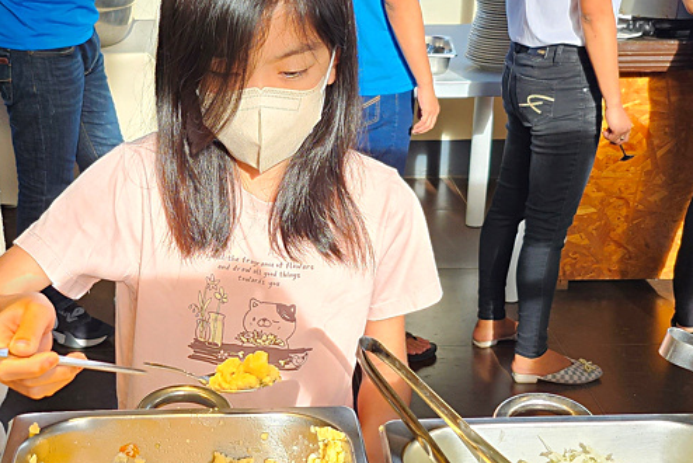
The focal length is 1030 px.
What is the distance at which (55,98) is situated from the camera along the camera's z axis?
9.98 ft

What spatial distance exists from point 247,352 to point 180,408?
26cm

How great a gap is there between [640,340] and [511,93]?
1050 millimetres

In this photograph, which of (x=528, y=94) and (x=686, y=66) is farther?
(x=686, y=66)

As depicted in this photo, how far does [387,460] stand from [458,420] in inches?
3.9

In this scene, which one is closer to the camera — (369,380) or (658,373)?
(369,380)

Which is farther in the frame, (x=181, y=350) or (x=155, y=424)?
(x=181, y=350)

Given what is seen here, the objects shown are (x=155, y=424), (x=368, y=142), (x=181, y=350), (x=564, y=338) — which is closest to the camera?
(x=155, y=424)

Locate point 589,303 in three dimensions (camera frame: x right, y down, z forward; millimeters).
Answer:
(876, 264, 3855)

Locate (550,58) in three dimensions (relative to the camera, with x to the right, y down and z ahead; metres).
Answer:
(0.57, -0.49, 3.00)

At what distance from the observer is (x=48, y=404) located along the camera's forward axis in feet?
9.92

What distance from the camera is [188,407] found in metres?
1.24

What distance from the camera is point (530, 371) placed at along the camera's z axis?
10.7 feet

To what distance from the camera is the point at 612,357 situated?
11.4 ft

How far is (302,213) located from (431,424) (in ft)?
1.24

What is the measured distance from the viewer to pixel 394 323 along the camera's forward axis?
1.58 metres

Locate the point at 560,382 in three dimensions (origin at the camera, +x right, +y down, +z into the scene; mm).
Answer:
(653, 466, 3260)

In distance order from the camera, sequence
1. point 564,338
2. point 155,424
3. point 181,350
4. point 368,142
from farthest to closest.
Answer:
point 564,338, point 368,142, point 181,350, point 155,424

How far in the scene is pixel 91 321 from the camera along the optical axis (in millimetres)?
3429

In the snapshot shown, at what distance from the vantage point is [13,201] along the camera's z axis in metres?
4.31

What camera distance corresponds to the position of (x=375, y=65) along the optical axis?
2.88m

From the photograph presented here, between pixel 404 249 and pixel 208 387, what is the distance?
0.39 metres

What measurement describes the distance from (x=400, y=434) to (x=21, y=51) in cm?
213
